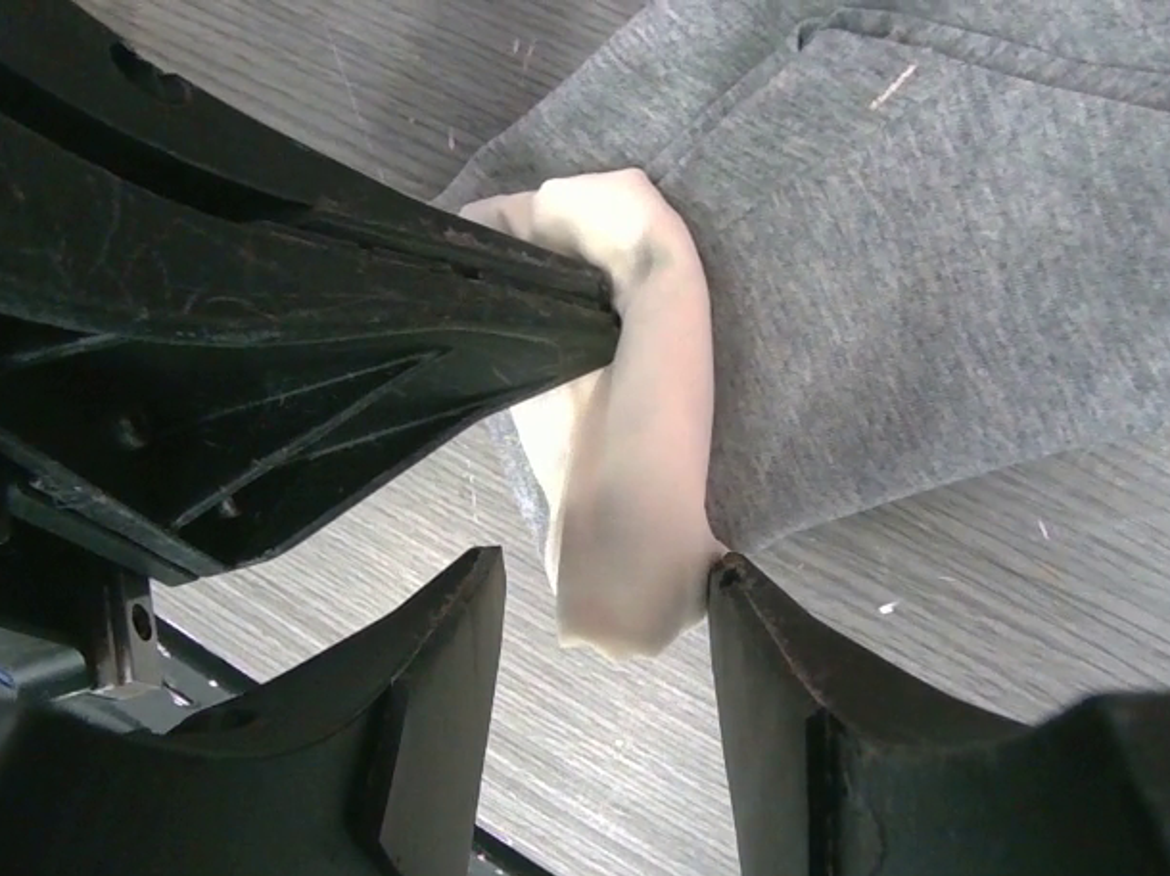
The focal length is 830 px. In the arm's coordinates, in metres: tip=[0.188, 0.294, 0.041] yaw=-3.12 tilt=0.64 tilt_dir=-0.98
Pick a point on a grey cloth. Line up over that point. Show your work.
Grey cloth: pixel (1065, 215)
Going straight down, the gripper lands at: (600, 571)
Offset right in the image ~ 0.066 m
Offset up in the image ~ 0.062 m
Image right, in the arm's axes = (cos(yaw), sin(yaw)) = (cos(-3.12), sin(-3.12)) = (-1.000, -0.022)
Image up, in the arm's axes = (-sin(yaw), cos(yaw)) = (0.022, -1.000)
Move = offset right * image right + offset up * image up = 0.066 * (-1.000, -0.022) + 0.062 * (0.022, -1.000) = (-0.065, -0.063) m
Target = tip + move = (0.188, 0.294) + (-0.065, -0.063) = (0.123, 0.231) m
Length of the move = sqrt((-0.065)**2 + (-0.063)**2) = 0.091 m
Lined up to begin with (within 0.02 m)? 0.091 >= 0.02, so no
